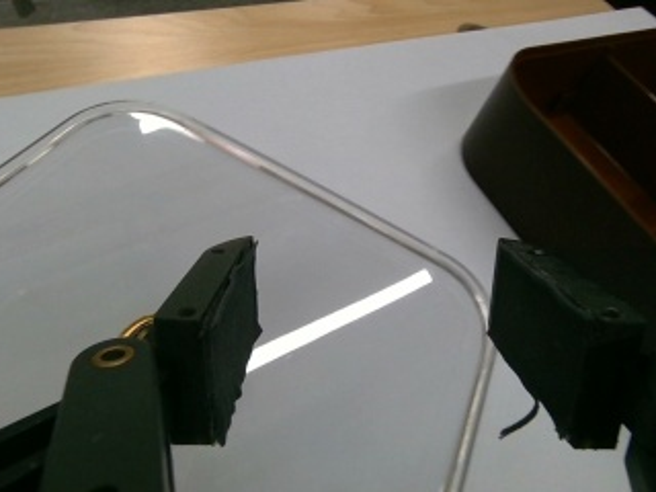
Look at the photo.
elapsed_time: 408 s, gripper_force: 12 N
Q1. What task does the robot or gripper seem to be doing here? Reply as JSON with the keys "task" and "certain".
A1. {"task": "reaching toward a clear, flat item with rounded corners, perhaps to pick it up", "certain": false}

Q2. Is it the case that the surface at x=312, y=302 lies farther from the camera than the surface at x=152, y=117? Return a boolean.
A2. false

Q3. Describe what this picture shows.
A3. Two dark gripper fingers are open above a clear, rounded-corner item on a white surface, with a dark box with a reddish-brown inside at the right and a strip of light wood behind.

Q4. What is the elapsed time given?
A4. 408 s

